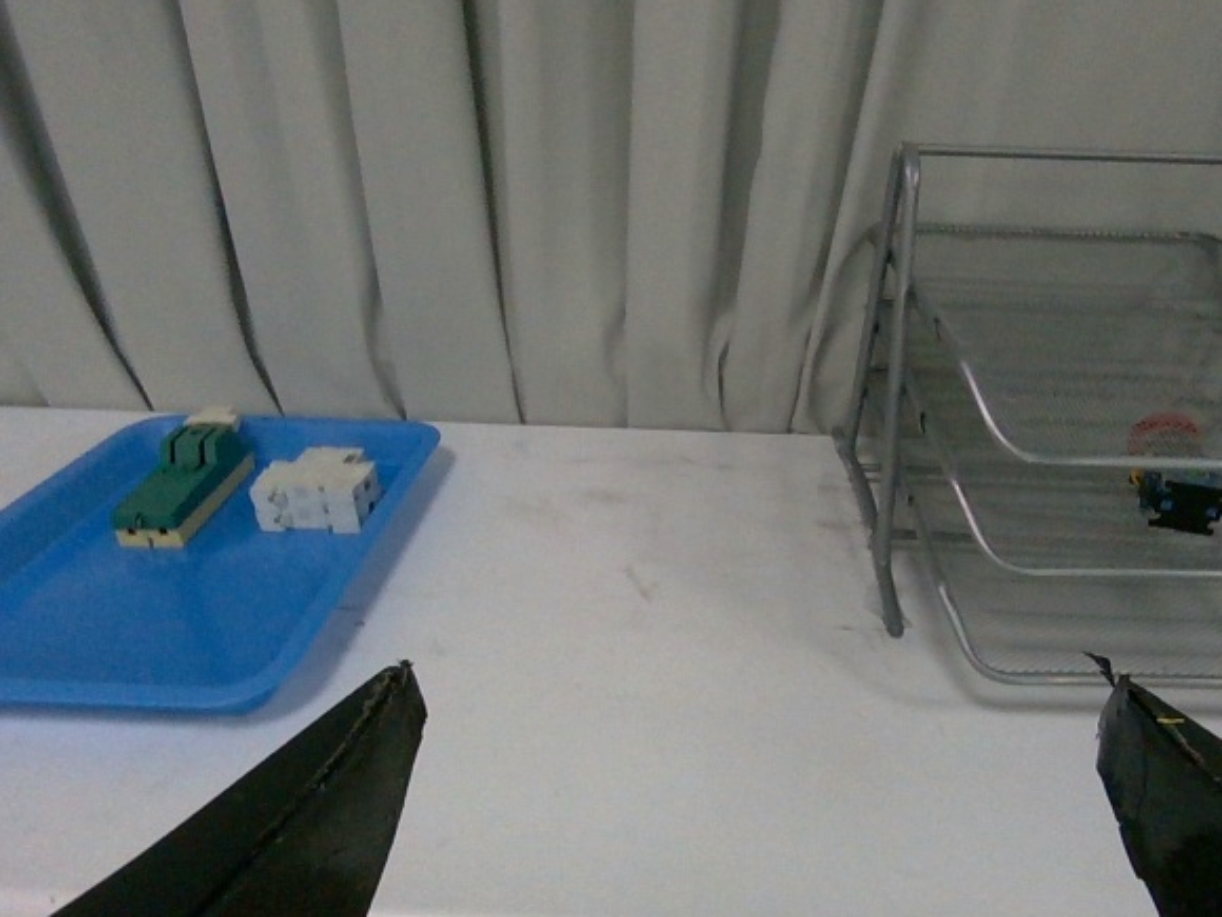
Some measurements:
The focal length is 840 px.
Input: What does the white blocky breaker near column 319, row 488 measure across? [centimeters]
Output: 8.9 cm or so.
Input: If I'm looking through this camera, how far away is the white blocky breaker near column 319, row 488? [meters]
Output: I'd estimate 0.596 m.
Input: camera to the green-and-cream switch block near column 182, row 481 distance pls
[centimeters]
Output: Close to 61.5 cm.
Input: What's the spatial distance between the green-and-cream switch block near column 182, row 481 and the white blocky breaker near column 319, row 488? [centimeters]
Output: About 11.2 cm, straight-line.
